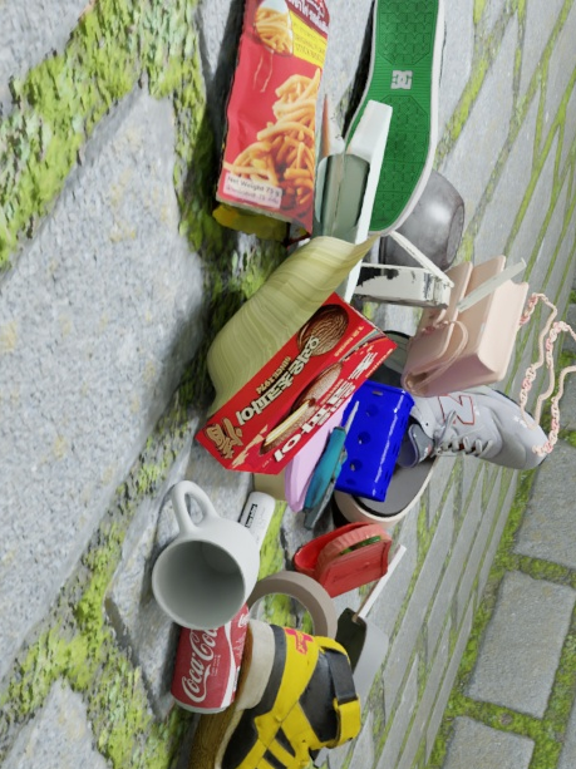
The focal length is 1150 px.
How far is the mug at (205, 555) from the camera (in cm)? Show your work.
Edge pixels: (191, 481), (191, 629)
Actual size across the view ~ 11.3 cm
Size in pixels = 629 - 481 = 148 px
Distance = focal length * actual size / size in pixels = 1150 * 11.3 / 148 = 87.8 cm
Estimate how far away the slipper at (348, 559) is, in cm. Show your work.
Edge pixels: (296, 571), (387, 532)
Actual size across the view ~ 10.6 cm
Size in pixels = sqrt((387 - 296)**2 + (571 - 532)**2) = 99 px
Distance = focal length * actual size / size in pixels = 1150 * 10.6 / 99 = 123.1 cm
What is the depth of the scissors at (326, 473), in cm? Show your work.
Edge pixels: (355, 400), (304, 527)
Actual size across the view ~ 12.8 cm
Size in pixels = sqrt((355 - 304)**2 + (527 - 400)**2) = 137 px
Distance = focal length * actual size / size in pixels = 1150 * 12.8 / 137 = 107.4 cm
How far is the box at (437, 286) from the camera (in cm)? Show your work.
Edge pixels: (349, 298), (525, 260)
Actual size across the view ~ 17.9 cm
Size in pixels = sqrt((525 - 349)**2 + (298 - 260)**2) = 180 px
Distance = focal length * actual size / size in pixels = 1150 * 17.9 / 180 = 114.4 cm
